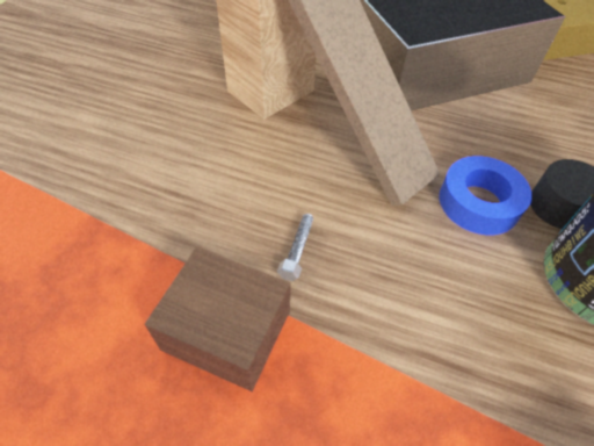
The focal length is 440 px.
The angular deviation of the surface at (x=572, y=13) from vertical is 90 degrees.
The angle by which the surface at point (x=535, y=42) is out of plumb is 0 degrees.
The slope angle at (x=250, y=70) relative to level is 90 degrees.
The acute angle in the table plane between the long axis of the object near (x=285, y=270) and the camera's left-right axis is 74 degrees.
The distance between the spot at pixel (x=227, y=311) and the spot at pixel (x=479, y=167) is 21.0 centimetres.
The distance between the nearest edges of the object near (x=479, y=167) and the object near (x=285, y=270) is 9.5 centimetres.
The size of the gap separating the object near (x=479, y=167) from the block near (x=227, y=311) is 13.6 centimetres.
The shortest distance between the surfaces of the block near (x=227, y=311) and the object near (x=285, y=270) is 2.0 centimetres.
